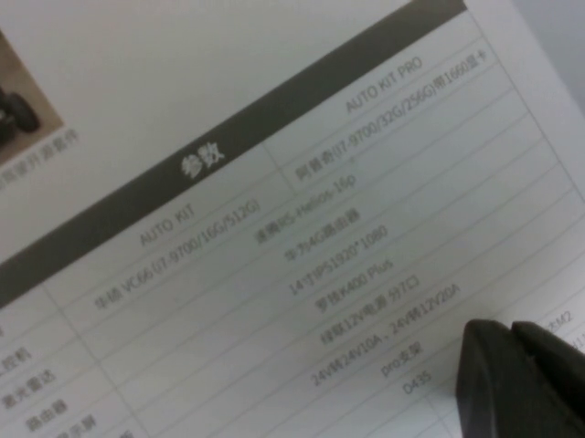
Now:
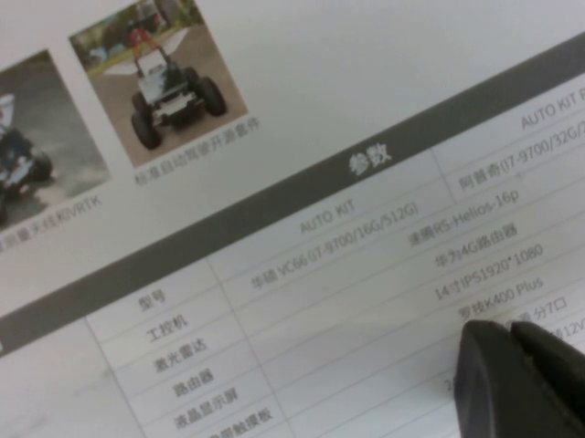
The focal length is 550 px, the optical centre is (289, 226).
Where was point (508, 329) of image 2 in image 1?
on the gripper
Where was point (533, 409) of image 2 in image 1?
on the gripper
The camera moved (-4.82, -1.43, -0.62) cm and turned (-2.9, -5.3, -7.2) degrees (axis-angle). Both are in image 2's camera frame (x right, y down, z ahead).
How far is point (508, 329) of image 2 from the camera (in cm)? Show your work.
Match in image 1: it moves with the camera, so can't triangulate
Depth ≈ 10.9 cm
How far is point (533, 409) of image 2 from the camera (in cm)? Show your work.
Match in image 1: it moves with the camera, so can't triangulate
Depth ≈ 7.8 cm
